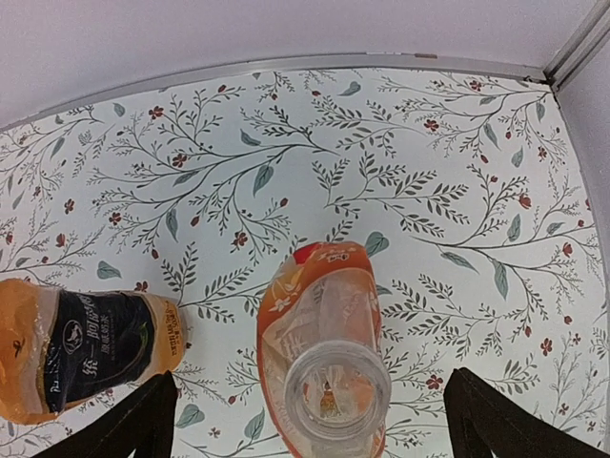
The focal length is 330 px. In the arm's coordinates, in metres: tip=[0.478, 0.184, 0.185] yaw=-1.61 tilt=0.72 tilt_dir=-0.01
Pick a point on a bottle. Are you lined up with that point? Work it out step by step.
Bottle: pixel (71, 345)
Going straight down, the gripper lands at: (310, 393)
Offset right in the image ~ -0.114 m
Offset up in the image ~ 0.007 m
Image right, in the arm's axes = (cos(yaw), sin(yaw)) = (cos(-1.61), sin(-1.61)) = (-0.039, -0.999)
Image up, in the arm's axes = (-sin(yaw), cos(yaw)) = (0.999, -0.039)
Move = offset right * image right + offset up * image up = -0.114 * (-0.039, -0.999) + 0.007 * (0.999, -0.039) = (0.011, 0.114) m
New position = tip + move = (0.478, 0.184) + (0.011, 0.114) = (0.489, 0.298) m
Distance to move = sqrt(0.011**2 + 0.114**2) = 0.115 m
Lined up (within 0.02 m)? 0.115 >= 0.02, so no
